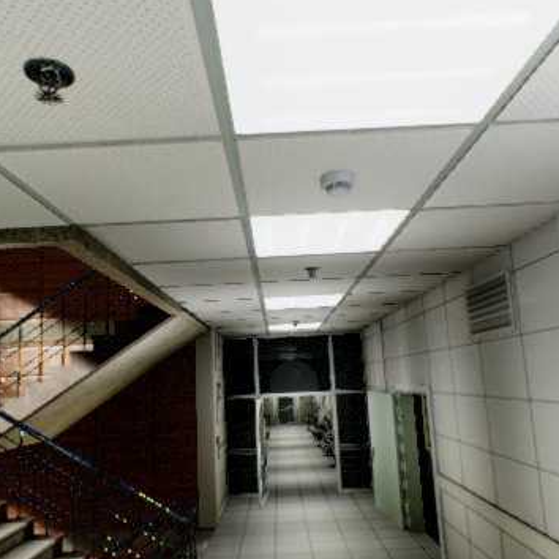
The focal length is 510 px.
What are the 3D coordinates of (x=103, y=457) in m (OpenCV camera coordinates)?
(-2.98, 3.02, 8.42)

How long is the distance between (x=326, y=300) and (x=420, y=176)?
3947mm

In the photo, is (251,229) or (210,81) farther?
(251,229)

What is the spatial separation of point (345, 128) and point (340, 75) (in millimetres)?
361

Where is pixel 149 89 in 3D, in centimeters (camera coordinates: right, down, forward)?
(-42, -61, 165)

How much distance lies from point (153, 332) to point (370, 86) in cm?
519

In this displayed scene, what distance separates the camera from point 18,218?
2797 millimetres

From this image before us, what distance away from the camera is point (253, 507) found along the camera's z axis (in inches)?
367

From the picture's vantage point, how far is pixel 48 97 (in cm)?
151

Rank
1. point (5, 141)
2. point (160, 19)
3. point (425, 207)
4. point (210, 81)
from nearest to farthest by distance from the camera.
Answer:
point (160, 19), point (210, 81), point (5, 141), point (425, 207)

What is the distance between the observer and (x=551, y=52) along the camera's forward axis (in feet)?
5.20

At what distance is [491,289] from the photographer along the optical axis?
4278 mm

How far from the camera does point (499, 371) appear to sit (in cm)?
424

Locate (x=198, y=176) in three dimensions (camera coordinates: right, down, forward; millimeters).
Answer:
(-378, -476, 2355)

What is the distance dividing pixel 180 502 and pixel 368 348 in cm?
536

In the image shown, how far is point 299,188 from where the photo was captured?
2.58 meters

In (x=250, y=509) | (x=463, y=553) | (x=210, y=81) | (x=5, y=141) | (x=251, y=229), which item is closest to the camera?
(x=210, y=81)

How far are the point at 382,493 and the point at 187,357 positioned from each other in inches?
159

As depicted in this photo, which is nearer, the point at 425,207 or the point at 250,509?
the point at 425,207

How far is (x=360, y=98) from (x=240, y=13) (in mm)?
587

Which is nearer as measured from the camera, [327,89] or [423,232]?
[327,89]

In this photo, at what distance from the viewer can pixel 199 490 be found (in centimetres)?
830

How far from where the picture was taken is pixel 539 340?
3591mm
